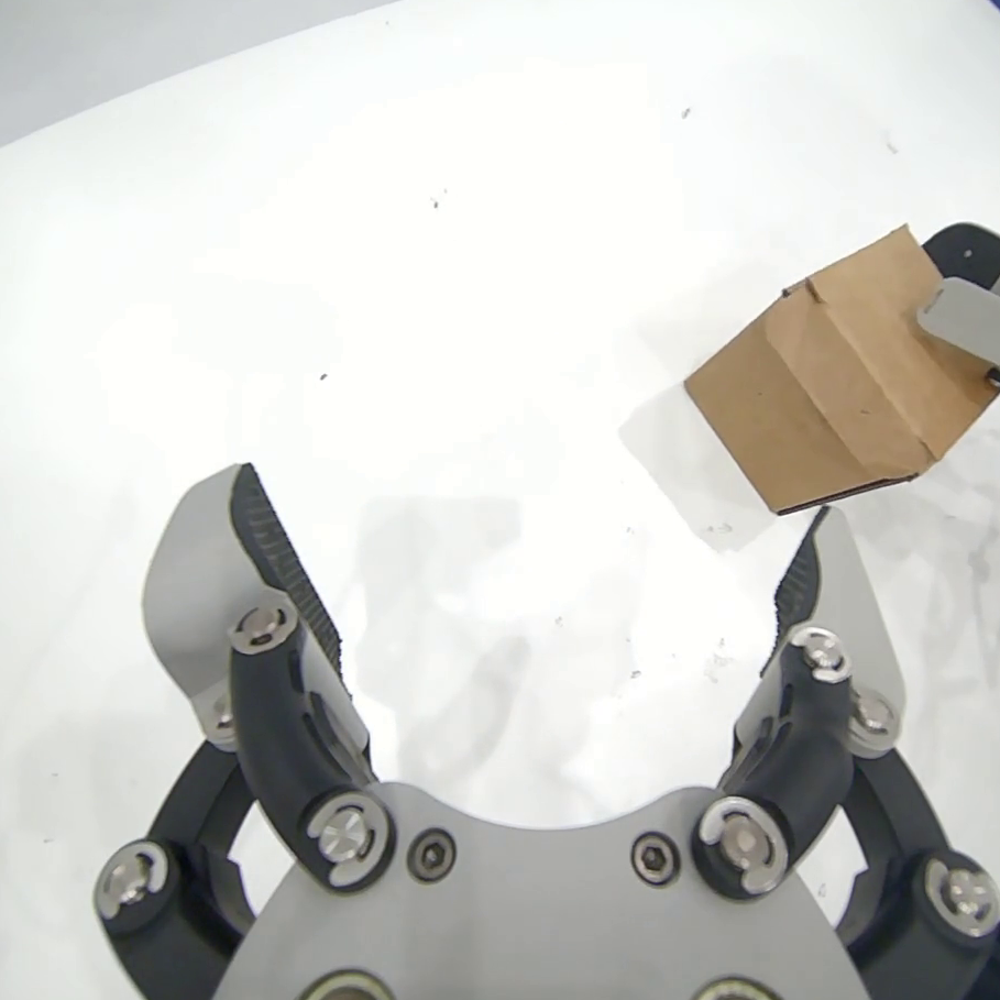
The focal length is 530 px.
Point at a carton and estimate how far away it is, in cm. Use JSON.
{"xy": [823, 405], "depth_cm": 21.1}
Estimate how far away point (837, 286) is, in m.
0.198
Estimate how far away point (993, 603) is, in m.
0.277
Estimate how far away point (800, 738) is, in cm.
7.4
